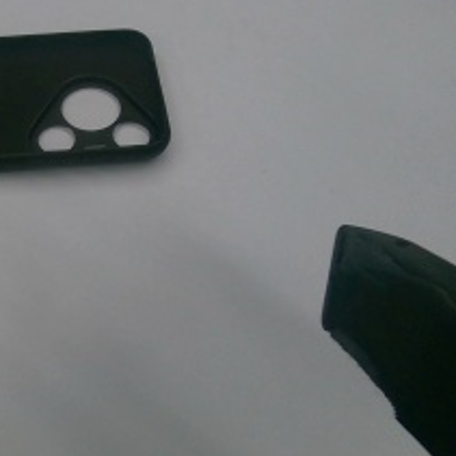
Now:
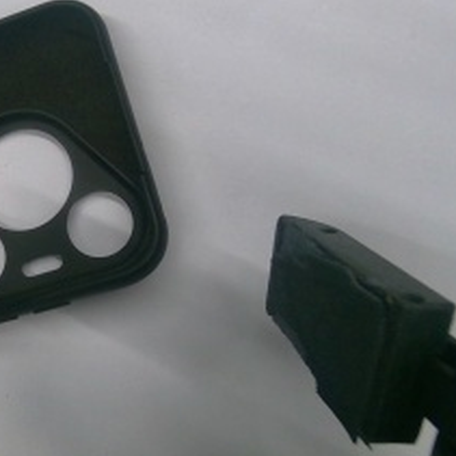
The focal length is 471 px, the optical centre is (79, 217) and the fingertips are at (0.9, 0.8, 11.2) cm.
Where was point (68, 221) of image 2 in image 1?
[113, 131]
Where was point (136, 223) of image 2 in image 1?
[152, 137]
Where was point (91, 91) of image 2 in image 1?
[138, 75]
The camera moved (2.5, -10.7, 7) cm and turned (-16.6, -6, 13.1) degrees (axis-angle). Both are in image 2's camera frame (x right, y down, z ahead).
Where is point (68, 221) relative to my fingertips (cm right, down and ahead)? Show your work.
Same point in image 1: (113, 131)
Lens distortion: small
Without the rotation = (113, 131) rotated by (16.6, 6, -13.1) degrees = (130, -36)
Disparity in y = -36 - 221 = -257 px
Pixels from centre = -36 - 217 = -253 px
Depth = (focal length × move down - pixels from centre × move ahead) / disparity = (471 × (-10.7) - (-253) × 7) / (-257) = (-5039.7 - (-1771)) / (-257) = -3268.7 / (-257) = 12.7 cm
Right of the camera = (x - centre x) × depth / focal length = (68 - 79) × 12.7 / 471 = -0.3 cm
Down from the camera = (y - centre y) × depth / focal length = (221 - 217) × 12.7 / 471 = 0.1 cm
From the fingertips = (right, down, depth) - fingertips = (-0.3, 0.1, 12.7) - (0.9, 0.8, 11.2) = (-1.2, -0.7, 1.5) cm
Between the fingers? no
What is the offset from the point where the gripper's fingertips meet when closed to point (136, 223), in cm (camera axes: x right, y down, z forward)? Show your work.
Same point in image 1: (152, 137)
Lens distortion: small
Without the rotation = (152, 137) rotated by (16.6, 6, -13.1) degrees = (174, -41)
Disparity in y = -41 - 223 = -264 px
Pixels from centre = -41 - 217 = -258 px
Depth = (focal length × move down - pixels from centre × move ahead) / disparity = (471 × (-10.7) - (-258) × 7) / (-264) = (-5039.7 - (-1806)) / (-264) = -3233.7 / (-264) = 12.2 cm
Right of the camera = (x - centre x) × depth / focal length = (136 - 79) × 12.2 / 471 = 1.5 cm
Down from the camera = (y - centre y) × depth / focal length = (223 - 217) × 12.2 / 471 = 0.2 cm
From the fingertips = (right, down, depth) - fingertips = (1.5, 0.2, 12.2) - (0.9, 0.8, 11.2) = (0.6, -0.6, 1.0) cm
Between the fingers? maybe
